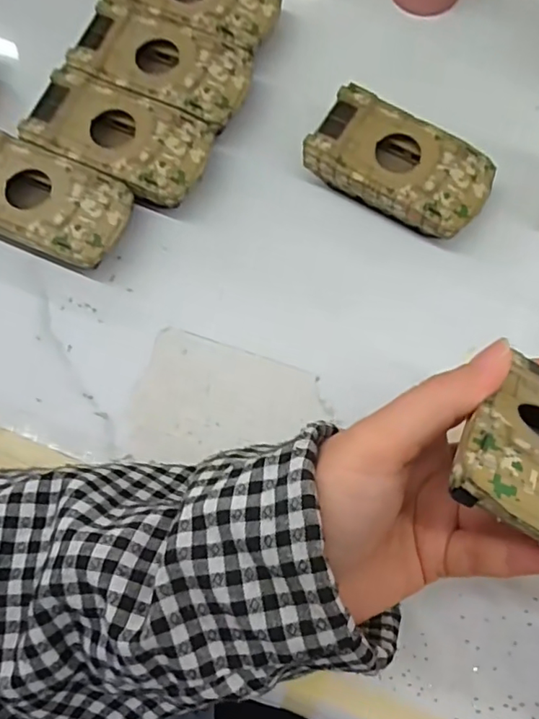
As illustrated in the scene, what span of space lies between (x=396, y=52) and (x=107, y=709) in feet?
1.279

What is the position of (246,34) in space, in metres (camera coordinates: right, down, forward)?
(-0.008, -0.176, 0.363)

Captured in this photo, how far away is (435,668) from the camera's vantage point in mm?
230

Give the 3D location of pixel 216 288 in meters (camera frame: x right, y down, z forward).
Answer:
(-0.026, -0.034, 0.327)

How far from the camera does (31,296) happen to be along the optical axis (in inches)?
13.32

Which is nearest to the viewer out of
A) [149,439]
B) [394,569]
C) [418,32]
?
[394,569]

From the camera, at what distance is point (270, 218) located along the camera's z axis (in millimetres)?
338

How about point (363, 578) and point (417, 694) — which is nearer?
point (363, 578)

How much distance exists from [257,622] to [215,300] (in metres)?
0.198

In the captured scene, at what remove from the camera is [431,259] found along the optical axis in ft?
1.035

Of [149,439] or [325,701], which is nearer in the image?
[325,701]

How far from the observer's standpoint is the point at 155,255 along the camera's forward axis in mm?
337

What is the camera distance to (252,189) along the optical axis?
34.2 centimetres

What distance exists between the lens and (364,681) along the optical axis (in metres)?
0.231

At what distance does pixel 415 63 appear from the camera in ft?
1.209

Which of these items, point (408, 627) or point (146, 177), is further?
point (146, 177)

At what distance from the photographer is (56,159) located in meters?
0.339

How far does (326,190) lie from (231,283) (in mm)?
76

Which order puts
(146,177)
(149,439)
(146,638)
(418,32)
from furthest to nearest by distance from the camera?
(418,32) > (146,177) > (149,439) > (146,638)

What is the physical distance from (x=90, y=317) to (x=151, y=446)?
0.267 ft

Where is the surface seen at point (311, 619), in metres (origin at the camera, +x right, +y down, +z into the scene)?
(0.013, 0.081, 0.158)

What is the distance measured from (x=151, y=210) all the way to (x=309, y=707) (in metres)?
0.275

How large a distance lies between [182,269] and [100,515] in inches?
6.33
